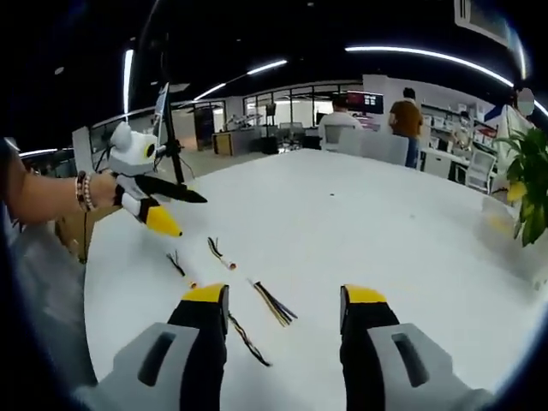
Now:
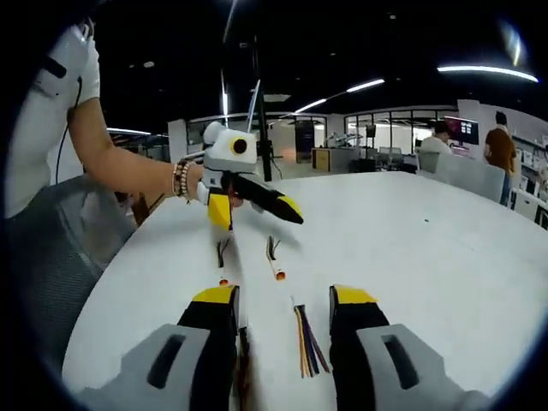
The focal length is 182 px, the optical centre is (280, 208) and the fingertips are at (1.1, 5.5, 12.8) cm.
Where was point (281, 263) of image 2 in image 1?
[227, 256]
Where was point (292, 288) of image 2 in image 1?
[246, 273]
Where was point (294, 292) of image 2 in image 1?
[248, 275]
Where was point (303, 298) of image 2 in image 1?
[257, 277]
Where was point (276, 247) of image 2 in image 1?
[217, 244]
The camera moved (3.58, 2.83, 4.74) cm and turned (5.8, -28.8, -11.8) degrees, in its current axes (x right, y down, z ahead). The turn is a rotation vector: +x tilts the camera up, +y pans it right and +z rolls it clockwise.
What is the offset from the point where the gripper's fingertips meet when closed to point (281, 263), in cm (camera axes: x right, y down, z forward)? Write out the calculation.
Match in image 1: (227, 256)
Lens distortion: too large to triangulate
Depth: about 21.5 cm
Right of the camera: about 0.1 cm
Down from the camera: about 6.7 cm
Offset = (right, down, depth) - fingertips = (0.1, 6.7, 21.5) - (1.1, 5.5, 12.8) = (-1.0, 1.2, 8.7) cm
Would the fingertips close on that exact spot? no
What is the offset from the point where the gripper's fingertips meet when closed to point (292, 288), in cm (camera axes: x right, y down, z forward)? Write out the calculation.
Match in image 1: (246, 273)
Lens distortion: too large to triangulate
Depth: about 17.2 cm
Right of the camera: about 1.2 cm
Down from the camera: about 8.2 cm
Offset = (right, down, depth) - fingertips = (1.2, 8.2, 17.2) - (1.1, 5.5, 12.8) = (0.1, 2.7, 4.4) cm
Would the fingertips close on that exact spot? no
